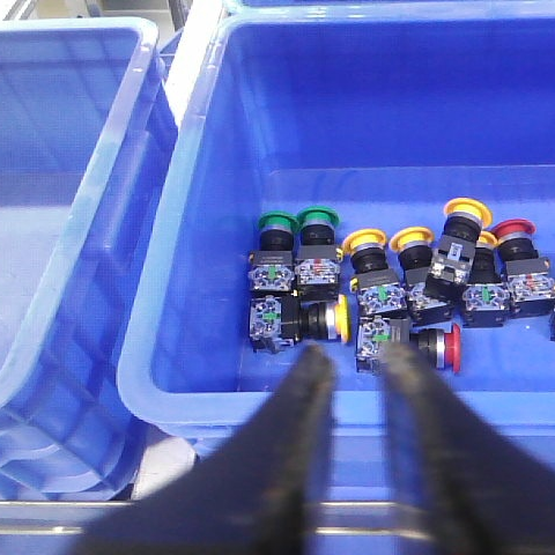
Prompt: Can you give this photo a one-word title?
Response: Buttons

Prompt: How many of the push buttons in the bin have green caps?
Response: Two green ones

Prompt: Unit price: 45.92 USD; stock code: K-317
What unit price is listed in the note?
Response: The listed unit price is 45.92 USD.

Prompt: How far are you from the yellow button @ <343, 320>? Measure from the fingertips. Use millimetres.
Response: 306mm

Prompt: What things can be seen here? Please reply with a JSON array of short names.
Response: ["blue plastic bins", "green push buttons", "yellow push buttons", "red push buttons", "dark gripper fingers"]

